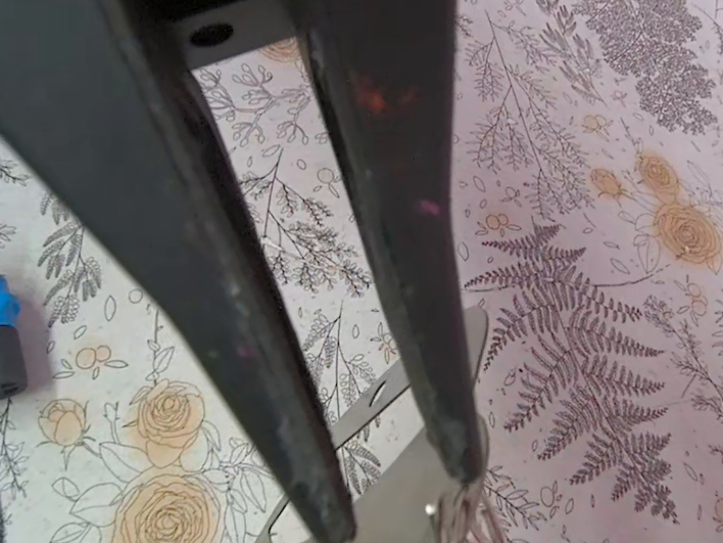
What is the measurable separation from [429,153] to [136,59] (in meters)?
0.031

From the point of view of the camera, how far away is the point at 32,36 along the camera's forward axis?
0.222 ft

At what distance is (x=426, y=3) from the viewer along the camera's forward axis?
0.072m

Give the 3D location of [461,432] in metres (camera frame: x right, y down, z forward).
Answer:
(0.013, 0.019, 0.085)

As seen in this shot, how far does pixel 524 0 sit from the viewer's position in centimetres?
47.2

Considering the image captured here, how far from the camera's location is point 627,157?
415mm

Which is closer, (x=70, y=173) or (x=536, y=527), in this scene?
(x=70, y=173)

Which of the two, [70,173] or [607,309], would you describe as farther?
[607,309]

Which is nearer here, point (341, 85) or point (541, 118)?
point (341, 85)

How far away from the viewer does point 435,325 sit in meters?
0.082

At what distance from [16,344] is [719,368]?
1.091 ft

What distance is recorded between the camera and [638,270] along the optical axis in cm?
37.3

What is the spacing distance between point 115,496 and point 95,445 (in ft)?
0.071

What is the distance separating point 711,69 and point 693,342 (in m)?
0.222

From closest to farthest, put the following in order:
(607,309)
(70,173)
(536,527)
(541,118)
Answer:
(70,173) → (536,527) → (607,309) → (541,118)

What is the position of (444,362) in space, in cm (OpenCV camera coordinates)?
(1.1, 1.0, 8.3)

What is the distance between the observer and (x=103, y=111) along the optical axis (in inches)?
2.76

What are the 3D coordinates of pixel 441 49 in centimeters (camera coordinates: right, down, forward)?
(0.9, -2.2, 7.3)

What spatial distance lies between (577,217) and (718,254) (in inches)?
3.57

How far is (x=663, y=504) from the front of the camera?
0.309 meters

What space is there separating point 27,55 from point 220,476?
244mm

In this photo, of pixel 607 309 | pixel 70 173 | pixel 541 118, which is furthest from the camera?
pixel 541 118

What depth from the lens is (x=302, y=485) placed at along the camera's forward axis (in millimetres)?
83
